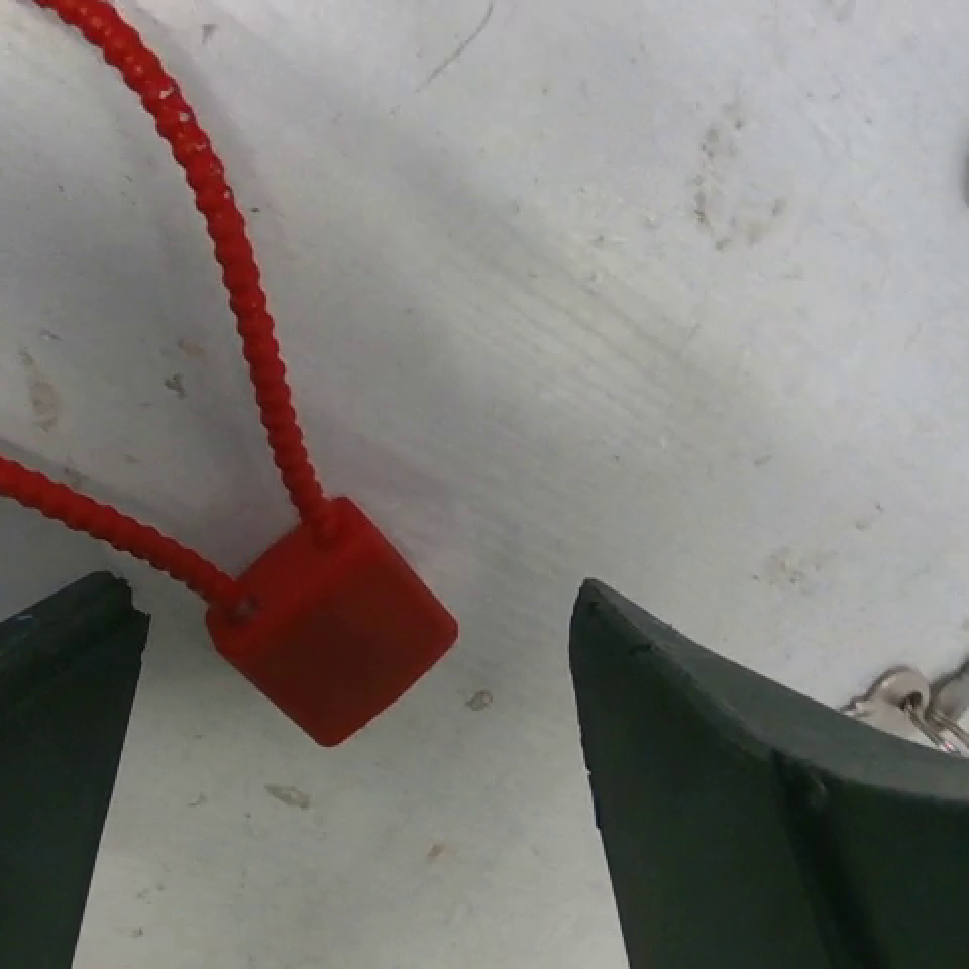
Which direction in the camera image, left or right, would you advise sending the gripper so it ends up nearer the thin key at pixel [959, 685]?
right
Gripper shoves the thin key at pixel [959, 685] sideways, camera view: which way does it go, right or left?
right
